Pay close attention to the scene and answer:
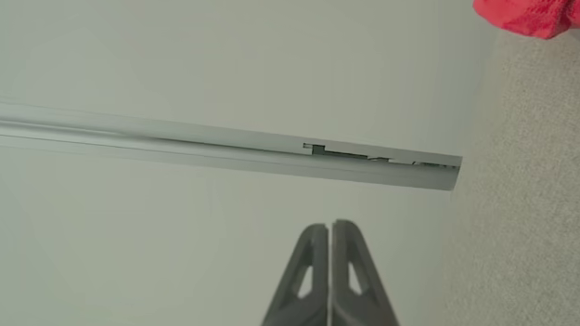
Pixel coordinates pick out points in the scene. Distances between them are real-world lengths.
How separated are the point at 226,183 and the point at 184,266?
0.599 feet

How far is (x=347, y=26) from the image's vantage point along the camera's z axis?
2.192ft

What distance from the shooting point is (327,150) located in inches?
29.12

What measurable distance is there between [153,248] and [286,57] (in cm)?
40.7

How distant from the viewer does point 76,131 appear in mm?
746

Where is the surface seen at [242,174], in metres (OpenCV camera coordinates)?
(-0.079, 0.020, 0.763)

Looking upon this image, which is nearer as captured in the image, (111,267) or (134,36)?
(134,36)

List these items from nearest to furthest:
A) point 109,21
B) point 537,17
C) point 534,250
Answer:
point 537,17
point 534,250
point 109,21

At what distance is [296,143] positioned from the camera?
0.73 m

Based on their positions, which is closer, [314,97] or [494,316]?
[494,316]

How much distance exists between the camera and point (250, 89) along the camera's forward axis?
708 mm

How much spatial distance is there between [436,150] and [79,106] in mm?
564

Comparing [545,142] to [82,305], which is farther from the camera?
[82,305]

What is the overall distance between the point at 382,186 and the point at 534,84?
0.49 metres

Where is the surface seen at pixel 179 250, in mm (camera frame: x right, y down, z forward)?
(-196, 156, 814)

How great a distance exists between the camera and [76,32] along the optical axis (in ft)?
2.27

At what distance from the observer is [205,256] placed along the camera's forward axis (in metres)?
0.81

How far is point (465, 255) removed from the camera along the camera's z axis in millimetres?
356

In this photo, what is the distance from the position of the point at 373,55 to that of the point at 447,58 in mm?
112

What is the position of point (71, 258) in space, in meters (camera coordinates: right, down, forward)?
(-0.389, 0.172, 0.829)

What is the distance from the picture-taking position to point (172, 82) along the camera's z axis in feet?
2.33

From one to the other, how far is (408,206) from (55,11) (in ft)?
2.02

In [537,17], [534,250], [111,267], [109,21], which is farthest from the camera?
[111,267]
